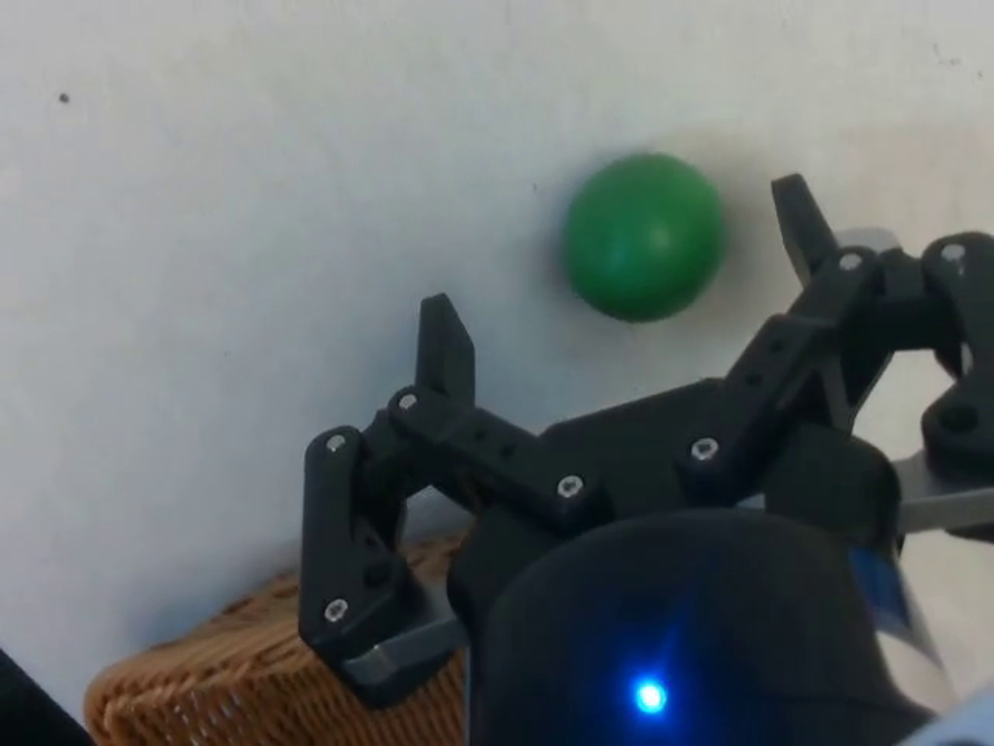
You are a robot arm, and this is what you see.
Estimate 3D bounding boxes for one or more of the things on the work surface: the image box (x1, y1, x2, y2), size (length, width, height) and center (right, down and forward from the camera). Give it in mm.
- green ball: [564, 154, 724, 322], [39, 36, 42], [37, -40, 249] mm

